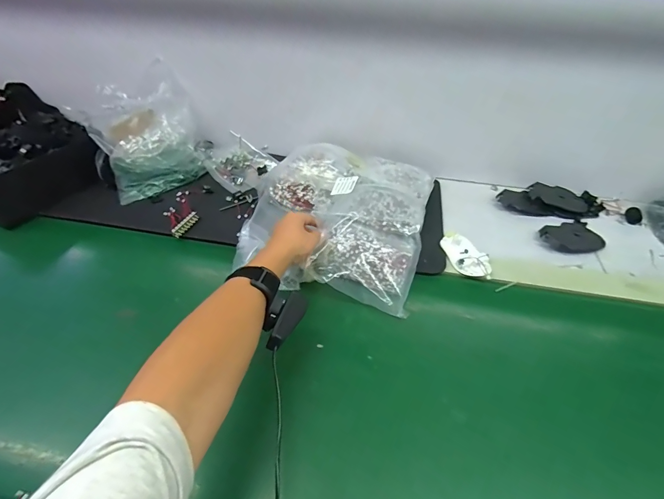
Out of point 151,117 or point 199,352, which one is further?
point 151,117

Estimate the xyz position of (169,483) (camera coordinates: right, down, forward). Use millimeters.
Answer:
(-103, 149, 229)

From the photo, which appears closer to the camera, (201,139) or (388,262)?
(388,262)

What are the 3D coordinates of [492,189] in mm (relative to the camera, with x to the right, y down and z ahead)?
(336, -126, 753)

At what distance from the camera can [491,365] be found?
1.641ft

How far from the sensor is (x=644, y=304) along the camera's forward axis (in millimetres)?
553

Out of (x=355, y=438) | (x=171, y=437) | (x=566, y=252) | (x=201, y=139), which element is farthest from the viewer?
(x=201, y=139)

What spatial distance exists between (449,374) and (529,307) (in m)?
0.163

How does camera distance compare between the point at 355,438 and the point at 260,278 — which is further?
the point at 355,438

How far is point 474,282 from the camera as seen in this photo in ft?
1.859

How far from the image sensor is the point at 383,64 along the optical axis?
2.827 ft

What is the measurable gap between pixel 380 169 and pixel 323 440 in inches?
17.73

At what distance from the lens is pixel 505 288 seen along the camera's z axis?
555 mm

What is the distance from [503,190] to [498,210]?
0.197 feet

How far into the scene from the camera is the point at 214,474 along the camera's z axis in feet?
1.325

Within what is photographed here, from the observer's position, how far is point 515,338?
51.1 centimetres

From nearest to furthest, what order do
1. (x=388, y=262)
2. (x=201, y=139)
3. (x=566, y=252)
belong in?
(x=388, y=262), (x=566, y=252), (x=201, y=139)

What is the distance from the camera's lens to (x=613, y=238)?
0.667m

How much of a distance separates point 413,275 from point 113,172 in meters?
0.597

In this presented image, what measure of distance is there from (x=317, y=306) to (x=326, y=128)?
53.7 centimetres

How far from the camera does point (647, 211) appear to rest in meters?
0.705

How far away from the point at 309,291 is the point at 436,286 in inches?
7.78

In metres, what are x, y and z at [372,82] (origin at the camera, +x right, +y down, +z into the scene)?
(0.100, -0.408, 0.881)
